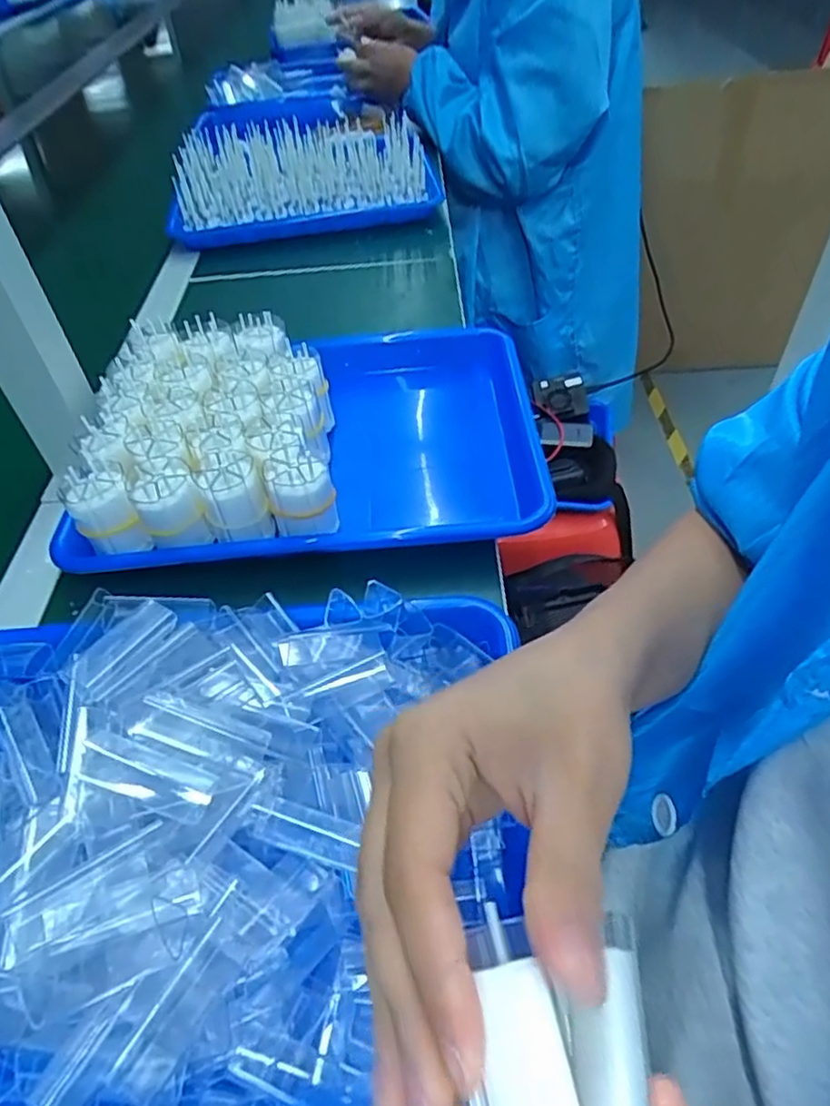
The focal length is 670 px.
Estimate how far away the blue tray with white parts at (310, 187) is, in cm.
82.5
